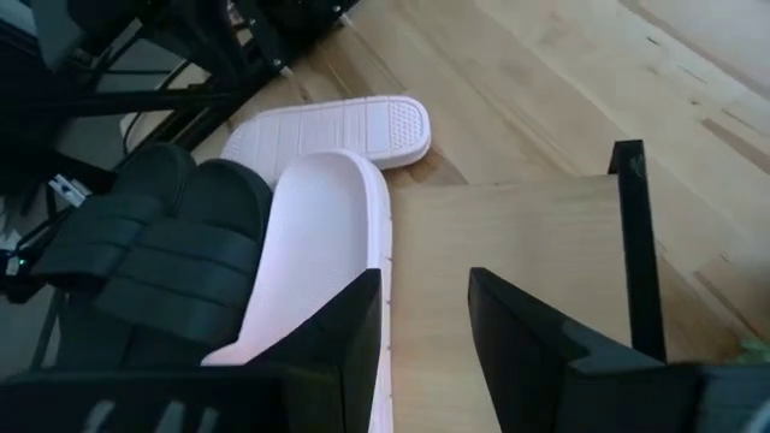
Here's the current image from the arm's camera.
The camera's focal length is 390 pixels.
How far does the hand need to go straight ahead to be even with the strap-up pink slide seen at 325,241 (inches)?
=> 4.4
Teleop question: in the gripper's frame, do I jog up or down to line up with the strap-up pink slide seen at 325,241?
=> down
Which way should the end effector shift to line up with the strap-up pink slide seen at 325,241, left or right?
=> left
